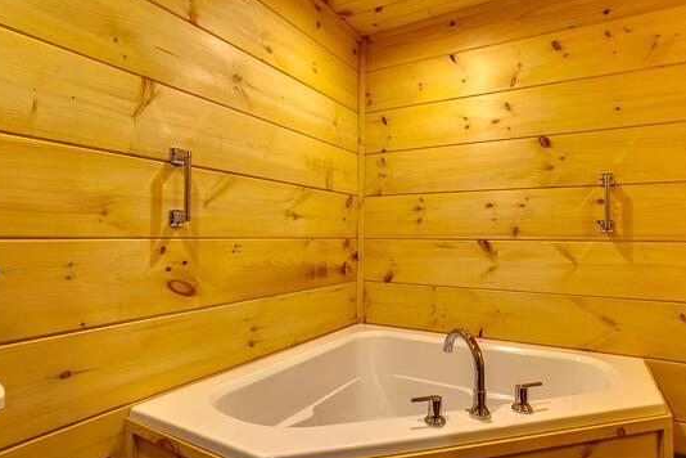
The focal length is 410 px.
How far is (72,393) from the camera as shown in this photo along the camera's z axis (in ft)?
3.48

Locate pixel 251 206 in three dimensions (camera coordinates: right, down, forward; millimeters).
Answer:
(-356, -88, 1600)

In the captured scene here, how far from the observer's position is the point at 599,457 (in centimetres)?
108

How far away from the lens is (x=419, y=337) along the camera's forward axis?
1995 mm

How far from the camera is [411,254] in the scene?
2.15 metres

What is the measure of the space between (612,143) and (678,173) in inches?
10.3

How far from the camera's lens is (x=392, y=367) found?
201 cm

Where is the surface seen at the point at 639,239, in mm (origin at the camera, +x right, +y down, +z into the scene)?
(1209, 45, 1626)

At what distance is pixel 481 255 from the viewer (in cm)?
196

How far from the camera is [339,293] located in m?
2.14

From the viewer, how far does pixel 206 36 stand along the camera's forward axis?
4.66 feet

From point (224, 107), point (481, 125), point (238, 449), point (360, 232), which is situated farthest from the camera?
point (360, 232)

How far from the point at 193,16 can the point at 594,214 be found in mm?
1731

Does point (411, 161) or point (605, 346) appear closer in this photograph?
point (605, 346)

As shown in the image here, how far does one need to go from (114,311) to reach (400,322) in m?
1.42

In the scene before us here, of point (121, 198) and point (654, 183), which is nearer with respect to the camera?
point (121, 198)

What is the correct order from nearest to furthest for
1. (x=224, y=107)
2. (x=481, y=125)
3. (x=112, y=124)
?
(x=112, y=124)
(x=224, y=107)
(x=481, y=125)

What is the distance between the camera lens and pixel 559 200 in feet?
5.84

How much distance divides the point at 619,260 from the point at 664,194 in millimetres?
306

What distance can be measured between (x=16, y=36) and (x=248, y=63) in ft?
2.54

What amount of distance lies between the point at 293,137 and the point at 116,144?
811mm

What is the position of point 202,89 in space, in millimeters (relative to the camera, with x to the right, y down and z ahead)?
(-478, -475, 1404)

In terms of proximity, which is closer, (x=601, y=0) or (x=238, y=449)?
(x=238, y=449)
